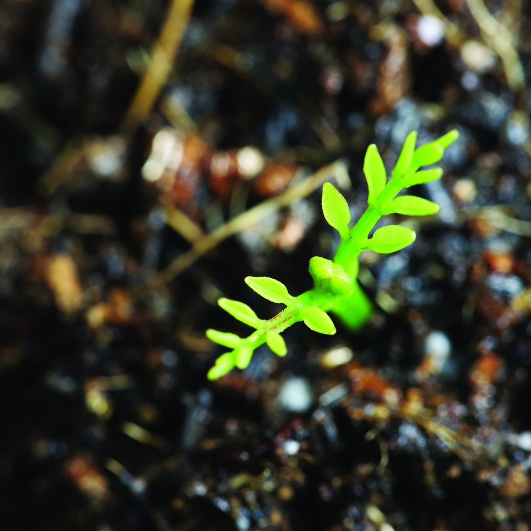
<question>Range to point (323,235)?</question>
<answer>2.5 in</answer>
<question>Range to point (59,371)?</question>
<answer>2.6 in</answer>
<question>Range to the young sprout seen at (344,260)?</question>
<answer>2.0 in</answer>
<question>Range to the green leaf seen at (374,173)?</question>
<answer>2.0 in</answer>
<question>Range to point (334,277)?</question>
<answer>1.9 in</answer>
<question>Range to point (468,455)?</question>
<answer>2.2 in</answer>
